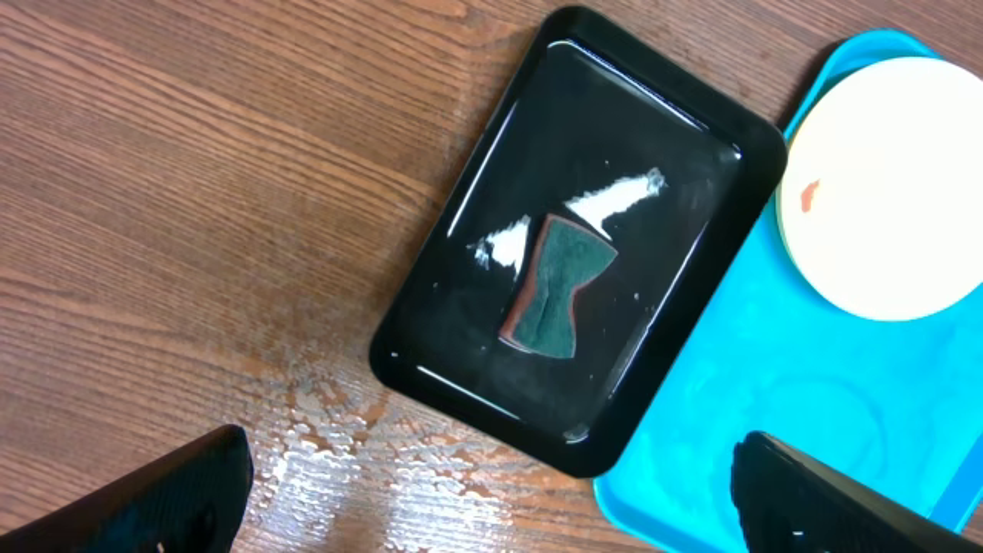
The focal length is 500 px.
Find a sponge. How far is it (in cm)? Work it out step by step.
Pixel: (572, 254)
Opposite edges: (531, 353), (584, 228)
Size in pixels = sqrt((584 - 531)^2 + (353 - 228)^2) = 136 px
Actual size ≈ 9.8 cm
Depth = focal length * actual size / size in pixels = 500 * 9.8 / 136 = 36.0 cm
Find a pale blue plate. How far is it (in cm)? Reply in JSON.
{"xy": [862, 389], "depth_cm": 39.5}
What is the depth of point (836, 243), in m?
0.38
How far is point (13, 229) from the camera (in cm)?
32.8
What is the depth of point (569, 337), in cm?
36.8
